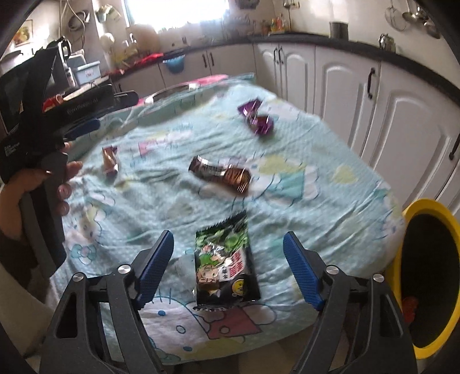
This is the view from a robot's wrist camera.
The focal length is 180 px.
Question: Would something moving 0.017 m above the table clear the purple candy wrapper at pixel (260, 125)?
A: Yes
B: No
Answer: B

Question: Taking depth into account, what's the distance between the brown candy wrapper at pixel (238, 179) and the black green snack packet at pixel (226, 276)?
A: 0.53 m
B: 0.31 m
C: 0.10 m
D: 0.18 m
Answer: C

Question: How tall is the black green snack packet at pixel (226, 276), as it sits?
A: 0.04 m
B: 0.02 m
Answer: B

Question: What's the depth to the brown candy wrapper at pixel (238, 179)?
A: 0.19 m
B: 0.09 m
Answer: A

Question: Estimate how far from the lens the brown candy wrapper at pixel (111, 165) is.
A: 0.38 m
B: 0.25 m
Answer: B

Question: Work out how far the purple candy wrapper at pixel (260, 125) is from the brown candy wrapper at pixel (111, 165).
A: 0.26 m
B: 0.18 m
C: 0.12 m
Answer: A

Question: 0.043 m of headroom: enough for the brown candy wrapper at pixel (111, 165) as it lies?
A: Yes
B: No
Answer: A

